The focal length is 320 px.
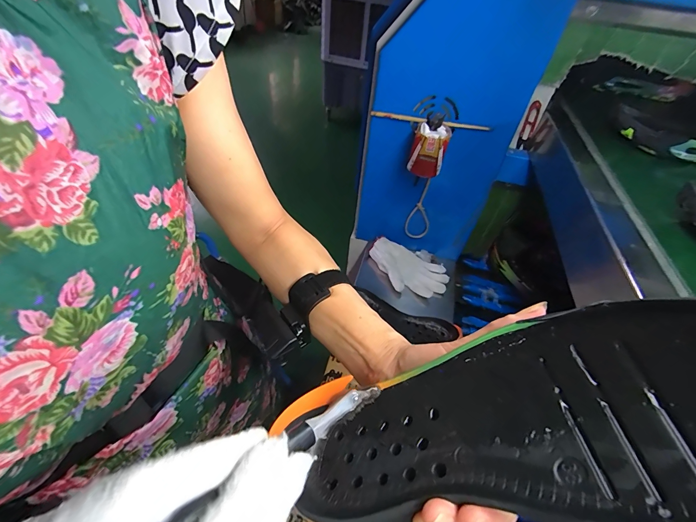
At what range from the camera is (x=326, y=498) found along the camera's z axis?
0.202 metres

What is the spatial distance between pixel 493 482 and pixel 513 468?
12 mm

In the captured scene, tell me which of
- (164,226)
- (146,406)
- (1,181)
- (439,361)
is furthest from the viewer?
(146,406)

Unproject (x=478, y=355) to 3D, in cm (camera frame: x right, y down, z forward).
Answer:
(8.2, 5.9, 20.3)

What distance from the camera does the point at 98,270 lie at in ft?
0.525

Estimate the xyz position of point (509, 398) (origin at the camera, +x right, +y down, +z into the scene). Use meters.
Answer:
(0.092, 0.078, 0.184)

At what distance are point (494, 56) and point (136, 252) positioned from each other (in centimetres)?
65.8

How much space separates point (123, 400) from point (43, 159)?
19.0cm

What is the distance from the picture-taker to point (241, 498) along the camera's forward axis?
15.3 cm

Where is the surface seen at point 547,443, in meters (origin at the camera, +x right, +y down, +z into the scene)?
(0.098, 0.090, 0.159)

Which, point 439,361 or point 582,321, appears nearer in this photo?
point 582,321

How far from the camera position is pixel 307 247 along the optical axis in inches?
13.59

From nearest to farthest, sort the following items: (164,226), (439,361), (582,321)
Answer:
(582,321)
(164,226)
(439,361)

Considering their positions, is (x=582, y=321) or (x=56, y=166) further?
(x=582, y=321)

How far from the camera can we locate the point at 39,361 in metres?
0.150

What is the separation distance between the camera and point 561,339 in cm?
18.0

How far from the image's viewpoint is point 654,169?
514 millimetres

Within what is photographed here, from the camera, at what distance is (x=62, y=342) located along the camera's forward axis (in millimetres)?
156

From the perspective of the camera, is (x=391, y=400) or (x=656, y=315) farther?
(x=391, y=400)

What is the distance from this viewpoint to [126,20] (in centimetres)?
16.1

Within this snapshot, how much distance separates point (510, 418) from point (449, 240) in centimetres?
69.3

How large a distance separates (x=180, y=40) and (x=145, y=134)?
6.7cm

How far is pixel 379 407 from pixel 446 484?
67mm
